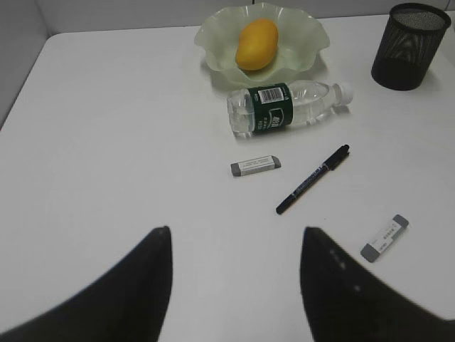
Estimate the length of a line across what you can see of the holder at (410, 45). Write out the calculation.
Real size ≈ 7.6 cm
Opposite edges: (382, 38), (434, 55)
Size in pixels = √((434 - 382)² + (55 - 38)²) = 55 px
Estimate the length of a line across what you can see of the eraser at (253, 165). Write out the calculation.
Real size ≈ 6.7 cm
Opposite edges: (231, 171), (279, 160)
Size in pixels = √((279 - 231)² + (171 - 160)²) = 49 px
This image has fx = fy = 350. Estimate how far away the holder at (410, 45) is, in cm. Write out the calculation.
Distance from the camera = focal length × real size / size in pixels = 350 × 7.6 / 55 = 48.4 cm
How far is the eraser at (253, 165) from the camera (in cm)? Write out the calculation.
Distance from the camera = focal length × real size / size in pixels = 350 × 6.7 / 49 = 47.9 cm
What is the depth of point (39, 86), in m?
0.575
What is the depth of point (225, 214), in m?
0.408
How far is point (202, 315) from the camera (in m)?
0.336
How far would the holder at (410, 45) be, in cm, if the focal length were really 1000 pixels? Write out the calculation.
Distance from the camera = focal length × real size / size in pixels = 1000 × 7.6 / 55 = 138.2 cm
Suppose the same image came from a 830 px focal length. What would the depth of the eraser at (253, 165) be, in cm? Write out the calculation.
Distance from the camera = focal length × real size / size in pixels = 830 × 6.7 / 49 = 113.5 cm
